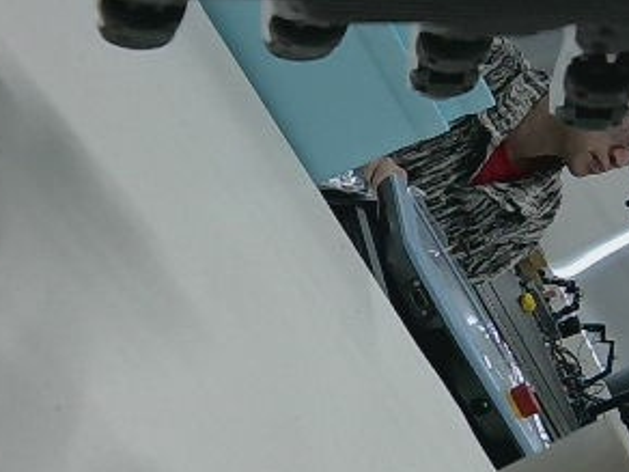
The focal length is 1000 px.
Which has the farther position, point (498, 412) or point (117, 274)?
point (498, 412)

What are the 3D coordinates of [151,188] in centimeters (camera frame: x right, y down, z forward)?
(-5.5, -1.6, 34.3)

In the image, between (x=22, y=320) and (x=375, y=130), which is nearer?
(x=22, y=320)

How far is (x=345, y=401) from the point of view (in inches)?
17.27

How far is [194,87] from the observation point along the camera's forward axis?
462mm

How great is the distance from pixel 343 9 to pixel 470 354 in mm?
714

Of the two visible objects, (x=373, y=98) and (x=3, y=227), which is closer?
(x=3, y=227)

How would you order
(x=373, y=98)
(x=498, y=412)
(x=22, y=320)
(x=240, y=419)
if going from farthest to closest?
(x=498, y=412), (x=373, y=98), (x=240, y=419), (x=22, y=320)

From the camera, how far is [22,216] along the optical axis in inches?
9.85

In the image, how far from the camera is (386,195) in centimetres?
90.1

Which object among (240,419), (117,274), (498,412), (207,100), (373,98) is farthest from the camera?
(498,412)

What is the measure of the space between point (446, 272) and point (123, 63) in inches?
22.36

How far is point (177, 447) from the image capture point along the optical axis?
0.872 ft

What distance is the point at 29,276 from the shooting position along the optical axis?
239 millimetres

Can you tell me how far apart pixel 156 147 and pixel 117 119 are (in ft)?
0.083

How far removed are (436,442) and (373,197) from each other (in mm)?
353

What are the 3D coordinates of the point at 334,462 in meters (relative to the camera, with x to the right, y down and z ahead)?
(0.008, 0.087, 0.382)

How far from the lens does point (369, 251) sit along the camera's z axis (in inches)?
31.29

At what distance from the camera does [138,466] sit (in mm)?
241

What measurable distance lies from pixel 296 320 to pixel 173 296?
122 millimetres

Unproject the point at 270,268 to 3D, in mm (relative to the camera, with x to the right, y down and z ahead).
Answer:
(-19, 14, 430)

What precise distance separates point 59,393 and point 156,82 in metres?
0.208

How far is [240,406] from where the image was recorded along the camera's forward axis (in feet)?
1.051
